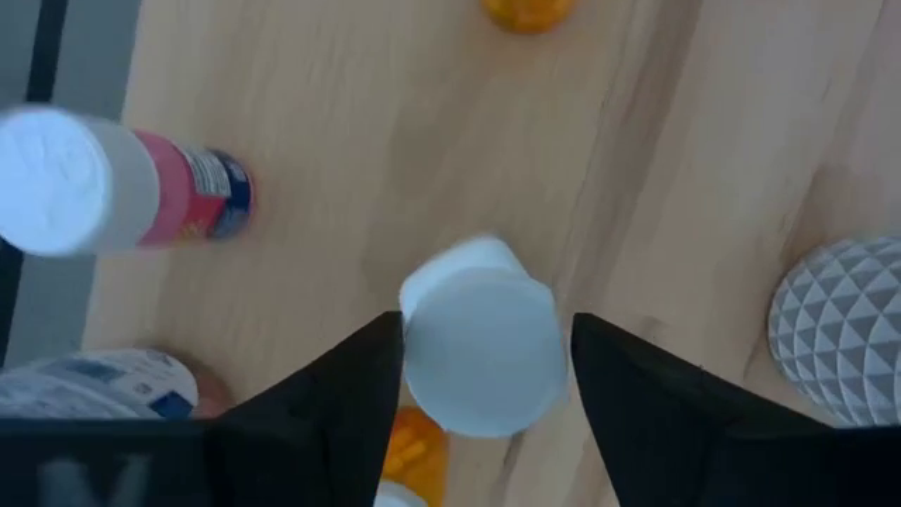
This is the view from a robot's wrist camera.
Does the right side of the frame lie nearer to the pink bottle at [141, 190] than the left side does? no
From the camera's perspective, should a hand pushing the pink bottle at [141, 190] sideways away from the gripper start on its right or left side? right
If paint floods the photo upward from the bottom, does the pink bottle at [141, 190] stay clear of it longer than the white-capped bottle at [483, 351]? yes
